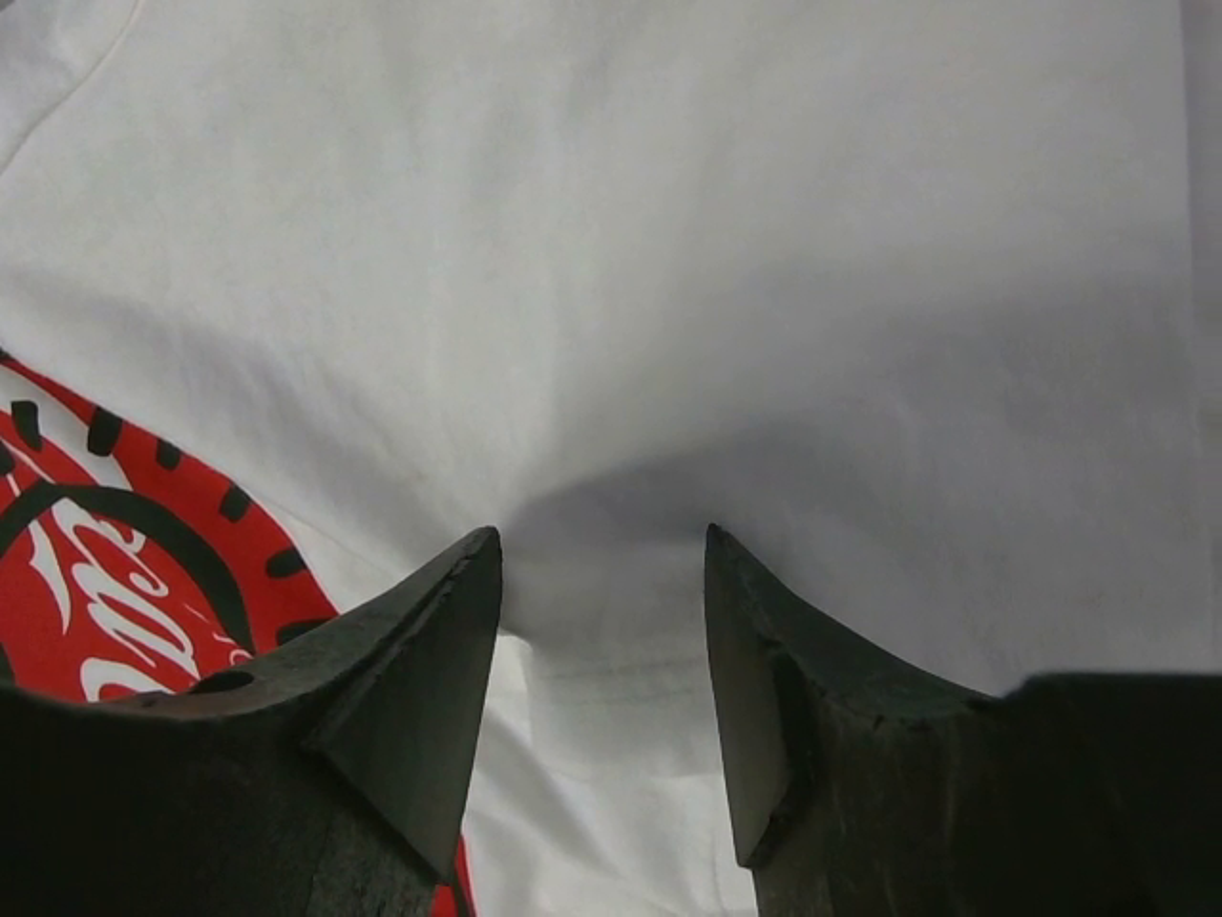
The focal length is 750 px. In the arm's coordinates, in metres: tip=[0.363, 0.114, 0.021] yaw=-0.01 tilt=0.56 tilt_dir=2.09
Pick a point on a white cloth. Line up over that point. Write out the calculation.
White cloth: pixel (592, 277)
Spot straight below the gripper: (612, 529)
Offset right in the picture ≈ -0.004 m
Offset up in the picture ≈ 0.052 m
Picture right, in the arm's axes = (cos(yaw), sin(yaw)) = (cos(-0.01), sin(-0.01)) = (1.000, -0.010)
Picture up, in the arm's axes = (-sin(yaw), cos(yaw)) = (0.010, 1.000)
Move = offset right × picture right + offset up × picture up = -0.004 × (1.000, -0.010) + 0.052 × (0.010, 1.000) = (-0.003, 0.052) m
Target = tip + move = (0.363, 0.114) + (-0.003, 0.052) = (0.360, 0.166) m
Length of the move = √((-0.003)² + 0.052²) = 0.052 m
Lined up before the move (within 0.02 m)? 0.052 ≥ 0.02, so no
